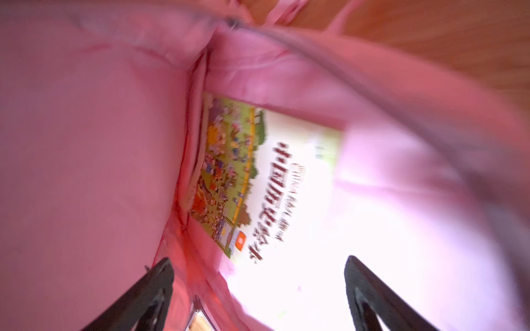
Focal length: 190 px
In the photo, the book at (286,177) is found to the right of the gripper.
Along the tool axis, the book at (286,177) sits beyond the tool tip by 9.3 centimeters.
